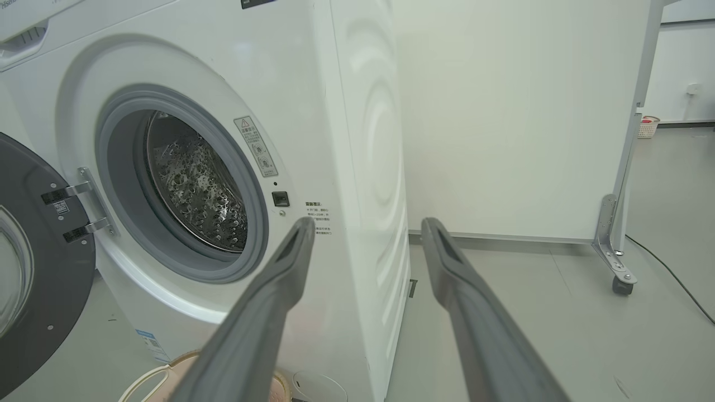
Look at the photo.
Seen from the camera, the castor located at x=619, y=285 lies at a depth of 750 mm.
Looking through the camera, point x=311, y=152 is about 321 mm away.
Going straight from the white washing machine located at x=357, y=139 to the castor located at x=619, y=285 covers 903 mm.
